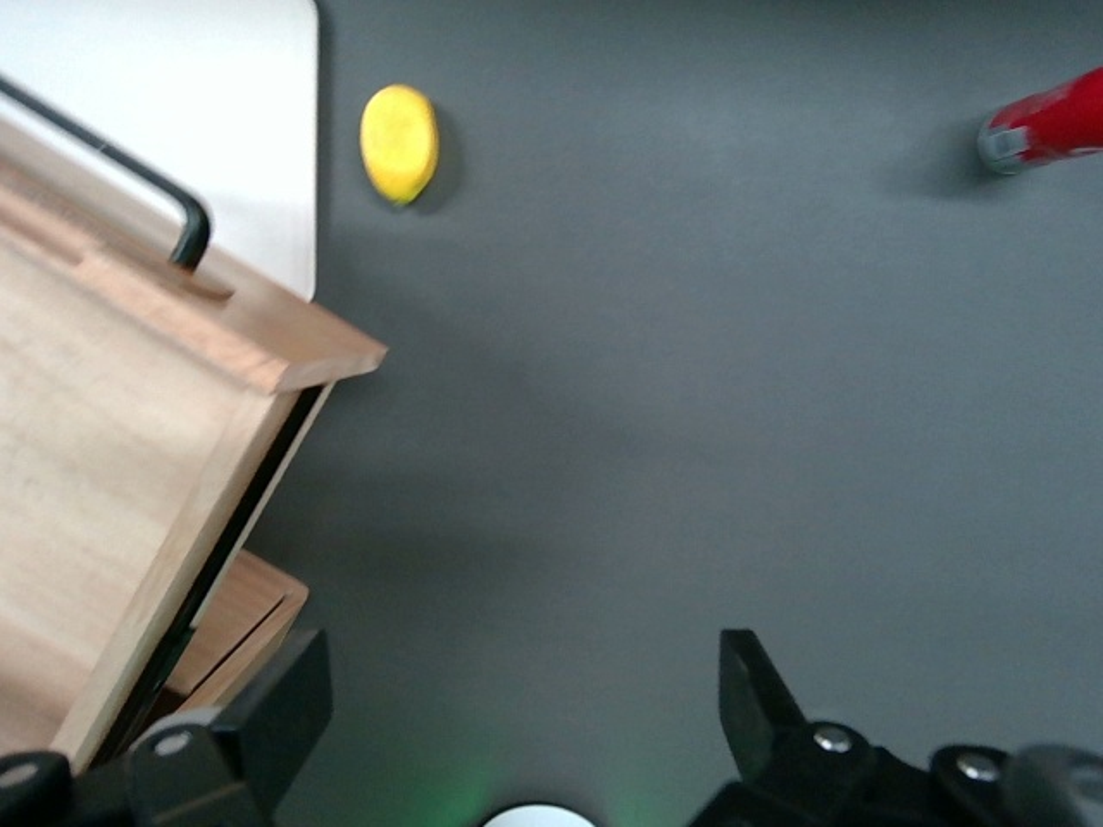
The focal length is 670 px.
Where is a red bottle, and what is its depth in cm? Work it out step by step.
Pixel: (1046, 121)
Endpoints: (1033, 95), (1059, 159)
Span in pixels = √((1059 - 1033)² + (159 - 95)²) = 69 px
Actual span ≈ 5.1 cm
Distance from the camera = focal length · actual span / span in pixels = 670 · 5.1 / 69 = 49.5 cm
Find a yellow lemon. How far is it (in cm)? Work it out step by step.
Pixel: (398, 142)
Endpoints: (399, 85), (399, 205)
Span in pixels = 205 - 85 = 120 px
Actual span ≈ 8.7 cm
Distance from the camera = focal length · actual span / span in pixels = 670 · 8.7 / 120 = 48.6 cm
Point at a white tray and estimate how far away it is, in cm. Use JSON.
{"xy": [209, 88], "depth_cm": 52.6}
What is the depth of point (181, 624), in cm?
32.0
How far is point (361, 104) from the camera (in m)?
0.527
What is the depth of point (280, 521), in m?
0.601
